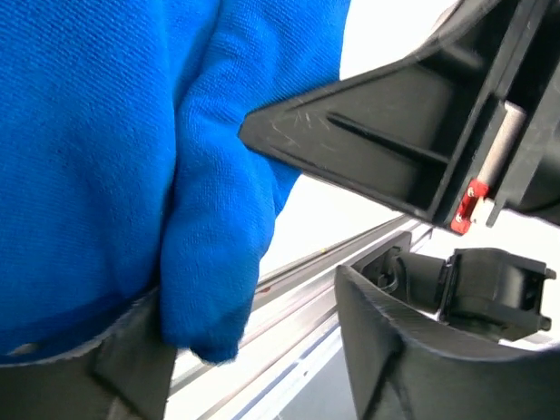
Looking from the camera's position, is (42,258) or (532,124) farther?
(532,124)

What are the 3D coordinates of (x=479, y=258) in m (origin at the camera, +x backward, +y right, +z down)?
(-0.341, 0.195, 0.047)

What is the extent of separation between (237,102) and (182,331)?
7.7 cm

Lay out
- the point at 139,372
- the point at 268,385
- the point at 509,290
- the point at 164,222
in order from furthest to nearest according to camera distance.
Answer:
the point at 509,290 → the point at 268,385 → the point at 164,222 → the point at 139,372

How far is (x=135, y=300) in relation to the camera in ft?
0.343

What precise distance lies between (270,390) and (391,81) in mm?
205

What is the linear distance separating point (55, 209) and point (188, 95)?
0.054 meters

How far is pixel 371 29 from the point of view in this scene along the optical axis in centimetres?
29.2

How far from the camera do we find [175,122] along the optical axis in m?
0.117

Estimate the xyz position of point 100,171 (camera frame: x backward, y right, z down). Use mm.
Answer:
(-95, -48, -10)

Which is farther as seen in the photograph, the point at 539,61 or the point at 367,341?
the point at 539,61

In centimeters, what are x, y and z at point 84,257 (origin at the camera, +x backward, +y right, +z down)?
(-10.5, -5.8, 1.4)

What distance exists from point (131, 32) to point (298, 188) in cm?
16.1

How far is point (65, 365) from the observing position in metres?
0.062

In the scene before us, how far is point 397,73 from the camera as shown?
0.131m

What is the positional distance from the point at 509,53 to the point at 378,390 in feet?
0.400

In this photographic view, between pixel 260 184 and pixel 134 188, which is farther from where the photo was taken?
pixel 260 184

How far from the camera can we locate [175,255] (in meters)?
0.107

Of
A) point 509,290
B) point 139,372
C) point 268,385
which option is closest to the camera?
point 139,372

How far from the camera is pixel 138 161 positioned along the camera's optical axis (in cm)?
9.7

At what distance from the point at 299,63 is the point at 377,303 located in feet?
0.275

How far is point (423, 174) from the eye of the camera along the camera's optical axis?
5.39 inches

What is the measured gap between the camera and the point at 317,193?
25.7 centimetres
